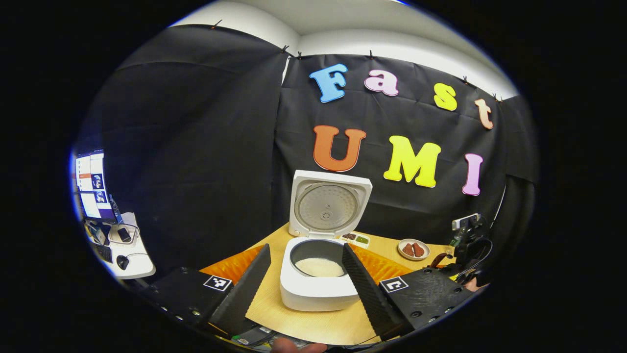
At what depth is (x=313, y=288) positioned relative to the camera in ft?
0.764

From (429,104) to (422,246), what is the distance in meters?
0.911

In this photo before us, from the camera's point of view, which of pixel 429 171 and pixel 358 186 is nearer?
pixel 358 186

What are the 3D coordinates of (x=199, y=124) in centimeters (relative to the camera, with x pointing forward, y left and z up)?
(52.2, 50.6, 27.8)

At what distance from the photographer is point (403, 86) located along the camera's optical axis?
0.680m

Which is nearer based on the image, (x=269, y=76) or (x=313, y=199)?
(x=313, y=199)

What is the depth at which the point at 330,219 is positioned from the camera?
46.3 cm

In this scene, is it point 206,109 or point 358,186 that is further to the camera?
point 206,109

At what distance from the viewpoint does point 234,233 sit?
0.785 m

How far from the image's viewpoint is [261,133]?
840 millimetres

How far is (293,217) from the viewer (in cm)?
44.6

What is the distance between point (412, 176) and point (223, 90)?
1.121m

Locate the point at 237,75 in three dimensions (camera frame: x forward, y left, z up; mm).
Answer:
(583, 398, 623)

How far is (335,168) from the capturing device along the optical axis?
889 mm

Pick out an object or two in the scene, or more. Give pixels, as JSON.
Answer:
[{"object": "cooker", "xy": [318, 275]}]

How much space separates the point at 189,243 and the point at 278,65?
4.398 feet

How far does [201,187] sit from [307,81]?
952 mm

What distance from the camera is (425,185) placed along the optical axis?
71.9 cm
